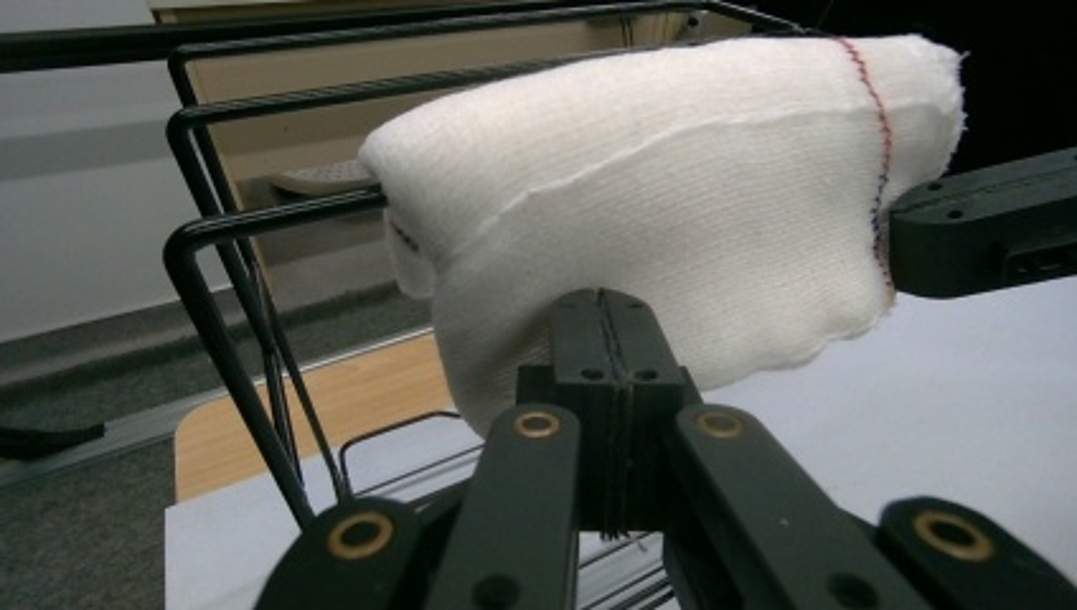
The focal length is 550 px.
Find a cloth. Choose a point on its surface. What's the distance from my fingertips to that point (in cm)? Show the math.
Where the fingertips would meet: pixel (586, 342), depth ≈ 11.4 cm
Cloth: pixel (682, 176), depth ≈ 11.2 cm
Ahead = object depth - fingertip depth = 11.2 - 11.4 = -0.2 cm
Right of the fingertips ≈ 1.9 cm
Down from the fingertips ≈ -3.4 cm
Straight-line distance = √(ahead² + right² + down²) = √((-0.2)² + 1.9² + (-3.4)²) = 3.9 cm
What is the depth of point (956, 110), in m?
0.129
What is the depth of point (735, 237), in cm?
12.1
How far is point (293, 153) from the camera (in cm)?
125.7
